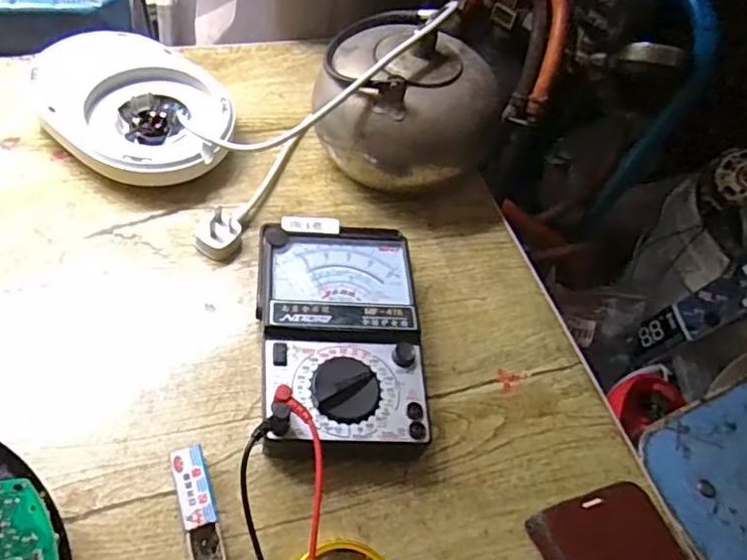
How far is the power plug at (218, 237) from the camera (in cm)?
49.4
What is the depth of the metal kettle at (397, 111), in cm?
54.2
